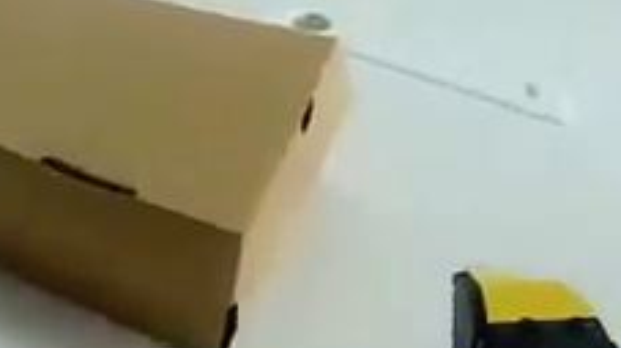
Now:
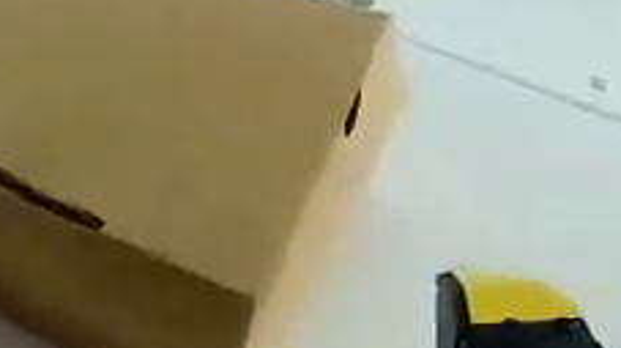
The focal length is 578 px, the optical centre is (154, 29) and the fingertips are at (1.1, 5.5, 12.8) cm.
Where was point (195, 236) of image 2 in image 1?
[191, 194]
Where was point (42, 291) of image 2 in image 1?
[69, 254]
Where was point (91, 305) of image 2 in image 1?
[112, 260]
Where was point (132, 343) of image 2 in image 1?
[144, 289]
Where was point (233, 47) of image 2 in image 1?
[217, 69]
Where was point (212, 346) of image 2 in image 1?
[208, 280]
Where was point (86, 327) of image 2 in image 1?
[105, 281]
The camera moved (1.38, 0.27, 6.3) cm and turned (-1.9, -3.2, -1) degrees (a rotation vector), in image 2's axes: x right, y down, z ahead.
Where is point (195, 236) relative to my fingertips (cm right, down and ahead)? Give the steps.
In image 1: (191, 194)
Lens distortion: small
Corrected for the turn = (191, 194) rotated by (1.9, 3.2, 1) degrees = (220, 175)
Disparity in y = 175 - 236 = -61 px
Pixels from centre = 175 - 29 = 146 px
Depth = (focal length * move down - pixels from centre * move ahead) / disparity = (578 * 0.27 - 146 * 6.3) / (-61) = (156.06 - 919.8) / (-61) = -763.74 / (-61) = 12.5 cm
Right of the camera ≈ 0.9 cm
Down from the camera ≈ 4.7 cm
From the fingertips = (right, down, depth) - fingertips = (0.9, 4.7, 12.5) - (1.1, 5.5, 12.8) = (-0.2, -0.8, -0.3) cm
Between the fingers? yes
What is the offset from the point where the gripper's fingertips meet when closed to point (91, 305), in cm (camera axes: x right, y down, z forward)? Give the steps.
In image 1: (112, 260)
Lens distortion: too large to triangulate
Estimated depth ≈ 15.7 cm
Right of the camera ≈ -1.9 cm
Down from the camera ≈ 8.2 cm
From the fingertips = (right, down, depth) - fingertips = (-1.9, 8.2, 15.7) - (1.1, 5.5, 12.8) = (-3.0, 2.7, 2.9) cm
Between the fingers? no
